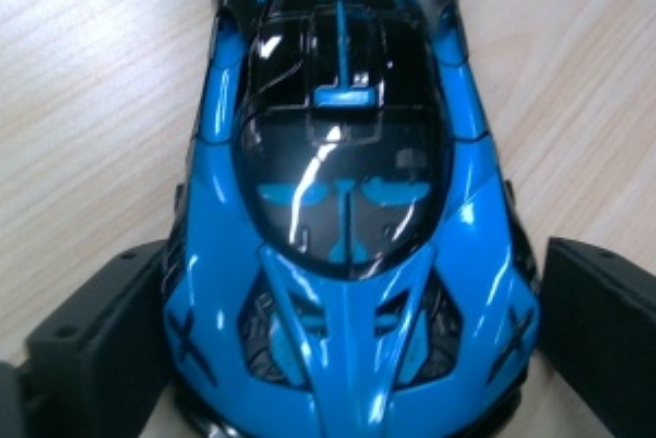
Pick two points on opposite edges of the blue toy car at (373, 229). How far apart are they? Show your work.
Real size ≈ 5.9 cm
Edges: (173, 229), (521, 229)
Apparent size = 521 - 173 = 348 px
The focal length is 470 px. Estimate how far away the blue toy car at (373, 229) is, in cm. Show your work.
Distance from the camera = focal length * real size / apparent size = 470 * 5.9 / 348 = 8.0 cm
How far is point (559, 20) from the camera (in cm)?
15.4
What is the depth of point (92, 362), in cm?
5.9
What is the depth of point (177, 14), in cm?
15.7
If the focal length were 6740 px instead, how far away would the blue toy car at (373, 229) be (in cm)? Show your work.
Distance from the camera = focal length * real size / apparent size = 6740 * 5.9 / 348 = 114.3 cm
